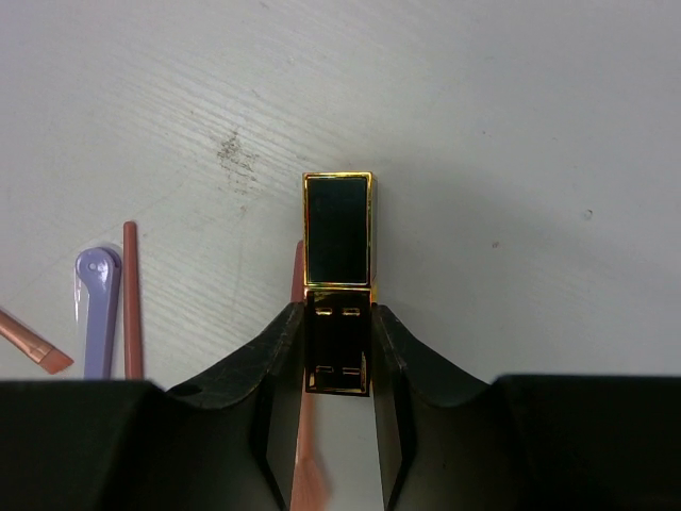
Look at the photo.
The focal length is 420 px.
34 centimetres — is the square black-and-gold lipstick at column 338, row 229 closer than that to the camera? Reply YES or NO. YES.
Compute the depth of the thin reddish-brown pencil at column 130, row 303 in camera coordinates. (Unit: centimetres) Approximately 16.5 centimetres.
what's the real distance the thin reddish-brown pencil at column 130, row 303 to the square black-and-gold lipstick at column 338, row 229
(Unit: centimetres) Approximately 9.1 centimetres.
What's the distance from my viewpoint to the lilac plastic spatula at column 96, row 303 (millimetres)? Approximately 165 millimetres.
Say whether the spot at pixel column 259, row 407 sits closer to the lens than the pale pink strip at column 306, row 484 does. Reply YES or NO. YES.
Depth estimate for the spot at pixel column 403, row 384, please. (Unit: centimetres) Approximately 7.7 centimetres.
